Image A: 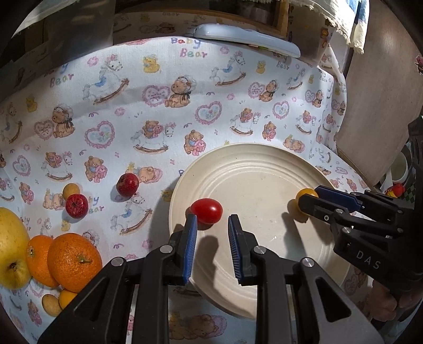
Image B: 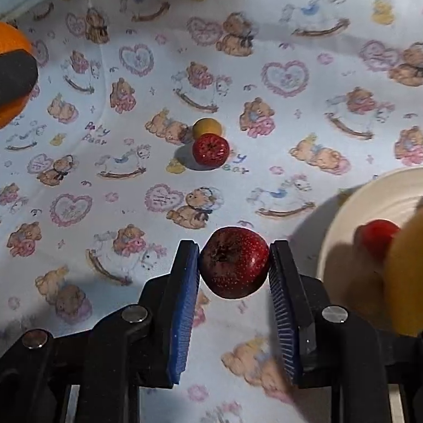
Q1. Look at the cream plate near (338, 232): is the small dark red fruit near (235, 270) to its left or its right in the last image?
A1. Left.

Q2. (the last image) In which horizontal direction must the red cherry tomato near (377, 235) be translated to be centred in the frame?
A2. Left.

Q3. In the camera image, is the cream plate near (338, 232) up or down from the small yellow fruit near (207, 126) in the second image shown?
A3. Down.

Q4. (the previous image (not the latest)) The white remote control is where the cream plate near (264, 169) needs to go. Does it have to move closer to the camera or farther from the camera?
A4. Closer.

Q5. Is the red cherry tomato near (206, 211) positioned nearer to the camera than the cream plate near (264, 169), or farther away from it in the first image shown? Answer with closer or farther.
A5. Closer.

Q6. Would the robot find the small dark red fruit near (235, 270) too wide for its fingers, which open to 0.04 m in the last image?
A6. Nope.

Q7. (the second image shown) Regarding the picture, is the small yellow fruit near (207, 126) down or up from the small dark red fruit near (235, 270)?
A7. Up.

